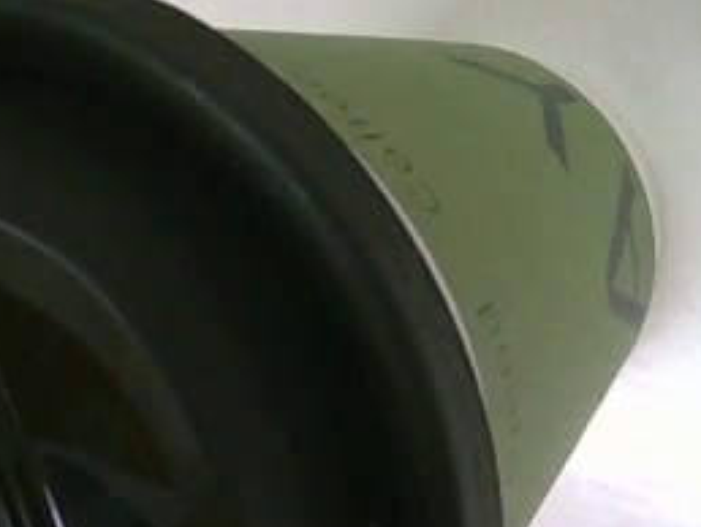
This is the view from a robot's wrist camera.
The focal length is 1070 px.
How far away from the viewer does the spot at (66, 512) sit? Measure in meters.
0.082m
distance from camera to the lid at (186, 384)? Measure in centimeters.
7.3cm
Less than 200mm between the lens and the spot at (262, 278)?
yep
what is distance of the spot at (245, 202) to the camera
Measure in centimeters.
8.3cm
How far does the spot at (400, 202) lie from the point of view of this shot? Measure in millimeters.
95mm
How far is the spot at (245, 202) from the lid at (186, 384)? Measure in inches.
0.7in
